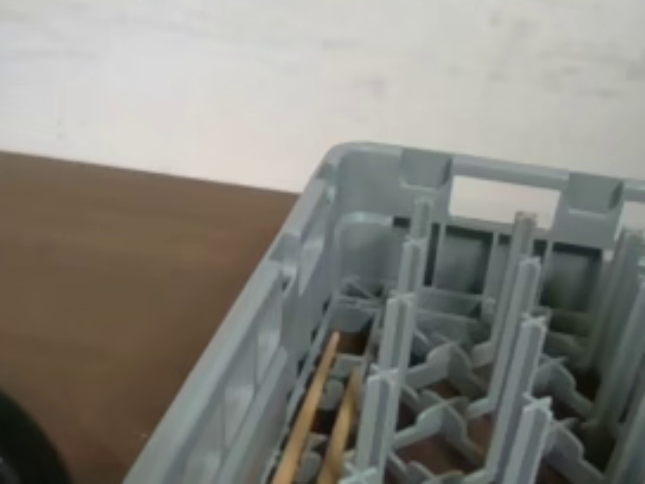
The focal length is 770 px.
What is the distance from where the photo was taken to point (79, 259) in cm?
51.9

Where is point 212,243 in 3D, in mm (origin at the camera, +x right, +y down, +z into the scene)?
(-79, 1, 555)

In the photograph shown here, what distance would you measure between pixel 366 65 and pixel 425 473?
0.356 metres

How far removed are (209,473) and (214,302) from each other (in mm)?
236

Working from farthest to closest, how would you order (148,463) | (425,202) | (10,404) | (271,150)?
1. (271,150)
2. (425,202)
3. (10,404)
4. (148,463)

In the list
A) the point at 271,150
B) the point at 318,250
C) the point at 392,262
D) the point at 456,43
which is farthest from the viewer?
the point at 271,150

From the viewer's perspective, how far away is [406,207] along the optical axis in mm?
468

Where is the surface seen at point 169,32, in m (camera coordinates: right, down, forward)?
(-0.120, -0.165, 0.612)

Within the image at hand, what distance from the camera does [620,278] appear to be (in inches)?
16.81

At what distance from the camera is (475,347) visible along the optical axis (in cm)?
42.9

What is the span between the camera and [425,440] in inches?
14.11

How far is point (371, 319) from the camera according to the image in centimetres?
45.9

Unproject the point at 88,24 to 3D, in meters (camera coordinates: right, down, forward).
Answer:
(-0.187, -0.173, 0.622)

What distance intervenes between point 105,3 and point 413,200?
31.4 centimetres

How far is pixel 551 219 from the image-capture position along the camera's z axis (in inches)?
19.50

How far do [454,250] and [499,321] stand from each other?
6.0cm

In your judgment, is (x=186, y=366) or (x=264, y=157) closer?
(x=186, y=366)

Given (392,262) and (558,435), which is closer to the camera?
(558,435)

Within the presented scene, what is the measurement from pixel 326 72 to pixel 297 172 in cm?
8.5

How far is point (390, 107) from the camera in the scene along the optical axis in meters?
0.605

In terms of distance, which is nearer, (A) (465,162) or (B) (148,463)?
(B) (148,463)

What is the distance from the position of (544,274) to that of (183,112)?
32.5 centimetres

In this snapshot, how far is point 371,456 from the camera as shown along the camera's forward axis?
280mm
